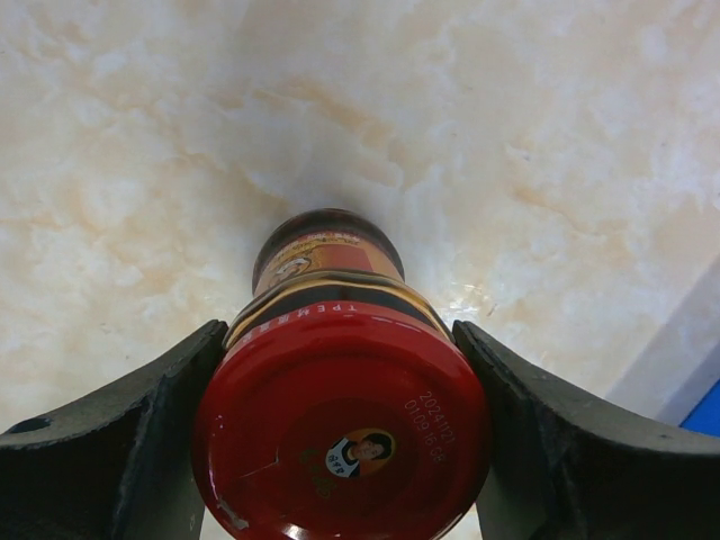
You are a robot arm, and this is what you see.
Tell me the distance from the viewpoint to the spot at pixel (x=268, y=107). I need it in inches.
Looks like 8.2 inches.

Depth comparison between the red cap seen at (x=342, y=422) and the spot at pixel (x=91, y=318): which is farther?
The spot at pixel (x=91, y=318) is farther.

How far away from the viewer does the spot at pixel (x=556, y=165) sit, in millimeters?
232 millimeters from the camera.

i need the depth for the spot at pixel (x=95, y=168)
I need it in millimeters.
Estimated at 206 millimeters.

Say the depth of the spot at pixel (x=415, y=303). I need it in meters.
About 0.118 meters.

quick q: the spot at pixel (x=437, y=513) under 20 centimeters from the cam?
Yes

